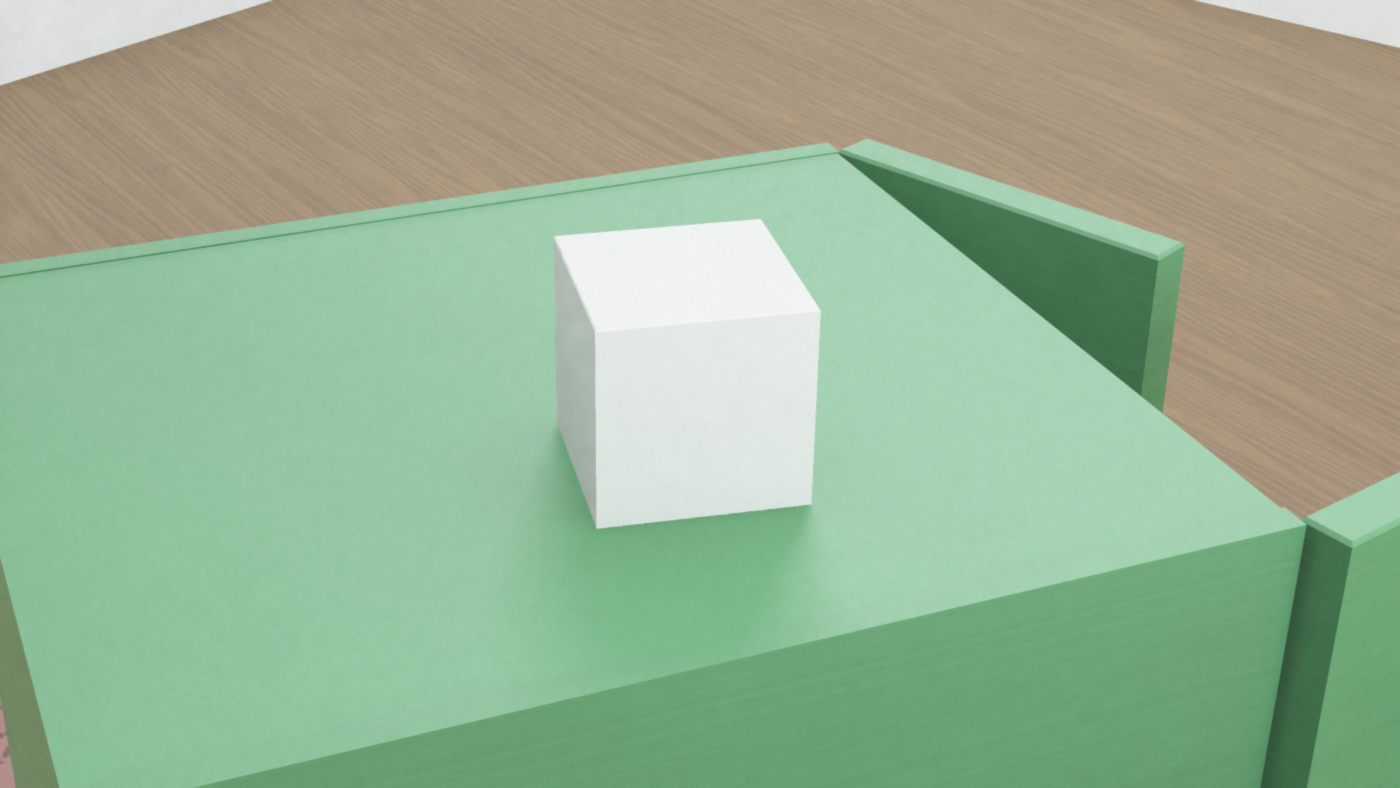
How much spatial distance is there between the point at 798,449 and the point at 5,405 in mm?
187

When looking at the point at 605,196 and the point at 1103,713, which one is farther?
the point at 605,196

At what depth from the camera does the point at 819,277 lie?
56.8 centimetres

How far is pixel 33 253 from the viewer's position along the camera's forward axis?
272.7cm

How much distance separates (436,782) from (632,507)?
0.082 m

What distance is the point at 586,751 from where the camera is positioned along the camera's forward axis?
0.411m

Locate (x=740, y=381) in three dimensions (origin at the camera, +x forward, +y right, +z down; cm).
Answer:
(44.8, 0.8, -0.3)

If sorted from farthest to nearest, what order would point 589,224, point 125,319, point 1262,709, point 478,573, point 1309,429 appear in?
1. point 1309,429
2. point 589,224
3. point 125,319
4. point 1262,709
5. point 478,573

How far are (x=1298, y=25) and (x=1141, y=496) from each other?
331.1 centimetres

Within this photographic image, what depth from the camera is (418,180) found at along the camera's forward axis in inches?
116.30

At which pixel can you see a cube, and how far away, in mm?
(685, 372), 444 mm

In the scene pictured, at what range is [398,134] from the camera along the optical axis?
3101 mm

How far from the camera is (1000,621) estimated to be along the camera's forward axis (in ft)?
1.441

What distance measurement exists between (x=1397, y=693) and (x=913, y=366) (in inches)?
5.32

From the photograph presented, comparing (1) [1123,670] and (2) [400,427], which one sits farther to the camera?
(2) [400,427]

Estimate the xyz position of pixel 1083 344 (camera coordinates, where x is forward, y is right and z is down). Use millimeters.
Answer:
(611, 108, -14)

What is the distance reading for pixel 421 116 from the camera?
10.384ft

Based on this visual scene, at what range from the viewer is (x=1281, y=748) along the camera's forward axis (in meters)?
0.491
